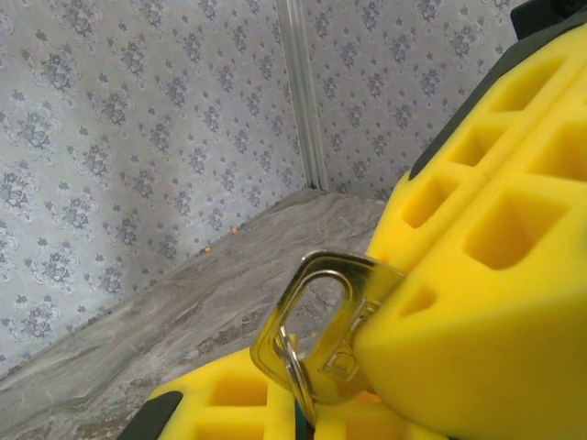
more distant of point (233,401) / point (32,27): Point (32,27).
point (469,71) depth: 62.8 centimeters.
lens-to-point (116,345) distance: 51.6 centimeters.
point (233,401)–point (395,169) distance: 79.1 centimeters.
